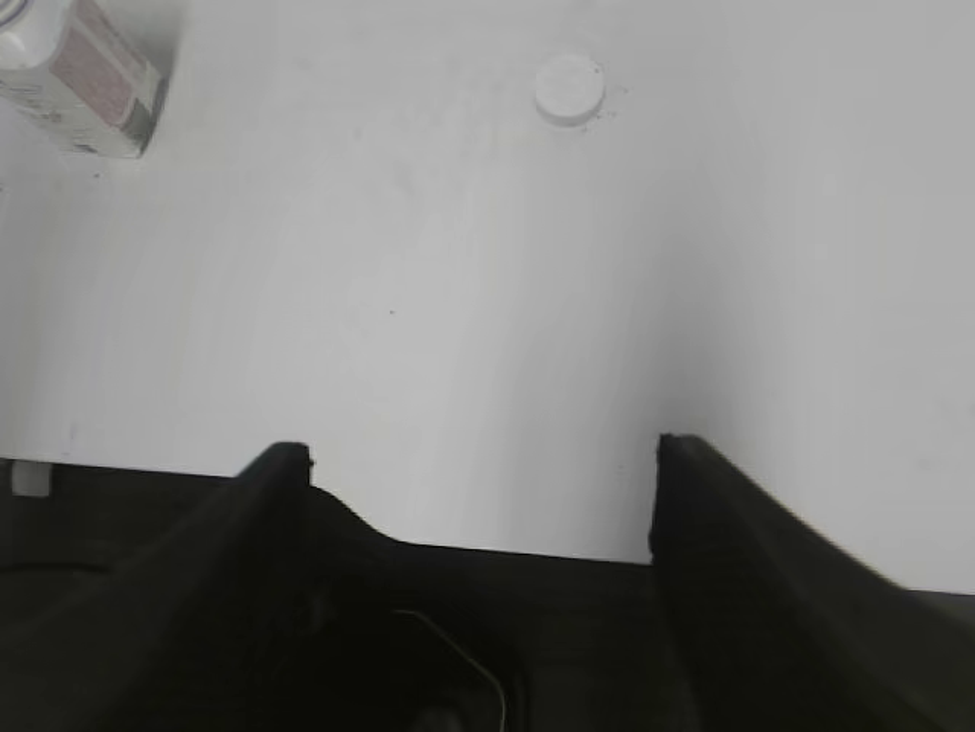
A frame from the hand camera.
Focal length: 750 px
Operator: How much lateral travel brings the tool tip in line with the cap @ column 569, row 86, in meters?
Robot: right by 0.055m
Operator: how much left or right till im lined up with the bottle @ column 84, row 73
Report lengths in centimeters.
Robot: left by 19.2cm
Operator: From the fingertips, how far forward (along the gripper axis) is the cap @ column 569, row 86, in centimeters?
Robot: 34.1cm
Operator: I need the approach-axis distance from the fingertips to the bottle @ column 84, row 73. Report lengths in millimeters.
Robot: 300mm
